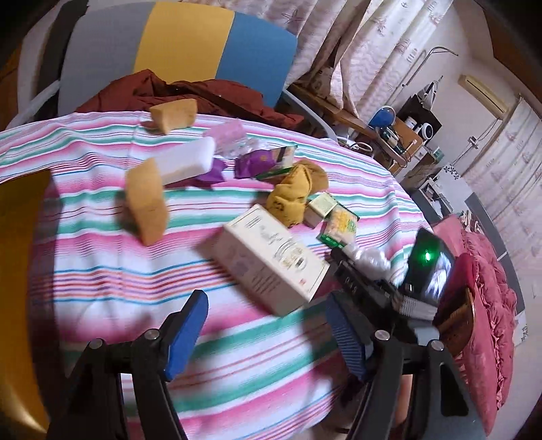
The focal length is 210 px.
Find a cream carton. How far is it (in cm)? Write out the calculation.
Pixel: (271, 260)
Edges: (225, 224), (311, 298)
Apparent size = √((311 − 225)² + (298 − 224)²) = 113 px
Actual size ≈ 9.7 cm
Distance = focal length × actual size / apparent size = 210 × 9.7 / 113 = 18.0 cm
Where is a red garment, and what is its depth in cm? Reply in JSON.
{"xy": [189, 93], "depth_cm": 45.3}
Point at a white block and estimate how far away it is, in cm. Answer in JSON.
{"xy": [186, 160], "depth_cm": 21.8}
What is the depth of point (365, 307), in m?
0.170
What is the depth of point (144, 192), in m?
0.165
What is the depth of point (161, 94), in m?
0.436
